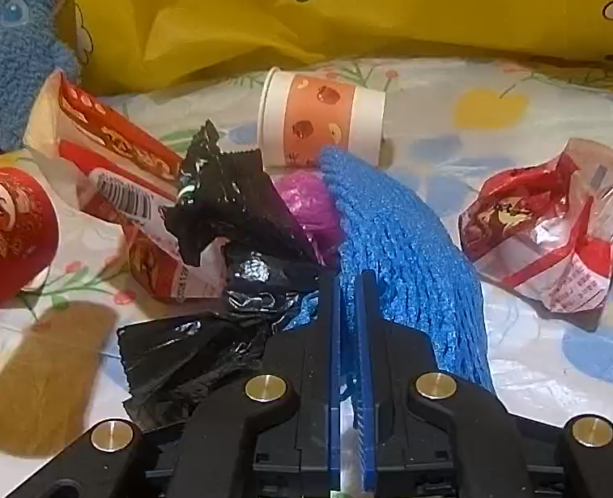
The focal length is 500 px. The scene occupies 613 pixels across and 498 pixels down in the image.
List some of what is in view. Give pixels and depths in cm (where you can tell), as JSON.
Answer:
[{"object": "crumpled red wrapper", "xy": [551, 231], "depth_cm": 20.3}, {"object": "blue foam net", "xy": [406, 255]}, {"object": "red snack packet", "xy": [114, 166], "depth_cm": 20.2}]

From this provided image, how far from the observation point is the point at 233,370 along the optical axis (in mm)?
167

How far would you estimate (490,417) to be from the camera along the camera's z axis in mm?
72

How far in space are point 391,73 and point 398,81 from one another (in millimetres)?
13

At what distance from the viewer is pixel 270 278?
0.192 metres

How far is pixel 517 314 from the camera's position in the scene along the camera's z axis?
226mm

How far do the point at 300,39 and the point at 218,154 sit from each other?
32.1 cm

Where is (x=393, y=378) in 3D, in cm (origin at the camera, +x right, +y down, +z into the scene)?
(1.5, 2.4, 8.7)

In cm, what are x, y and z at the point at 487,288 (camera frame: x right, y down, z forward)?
(9.2, 2.2, 24.3)

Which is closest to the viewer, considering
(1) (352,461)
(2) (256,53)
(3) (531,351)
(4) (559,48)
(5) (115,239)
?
(1) (352,461)

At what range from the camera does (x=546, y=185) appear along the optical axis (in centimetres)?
21.4

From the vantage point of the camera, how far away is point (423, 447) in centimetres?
7.3

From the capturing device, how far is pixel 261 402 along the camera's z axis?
3.12 inches

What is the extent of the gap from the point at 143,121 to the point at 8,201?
0.291m

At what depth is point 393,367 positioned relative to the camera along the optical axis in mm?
91

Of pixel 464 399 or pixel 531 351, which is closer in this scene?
pixel 464 399

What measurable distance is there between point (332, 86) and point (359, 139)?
0.042m

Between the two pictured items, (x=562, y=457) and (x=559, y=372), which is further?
(x=559, y=372)
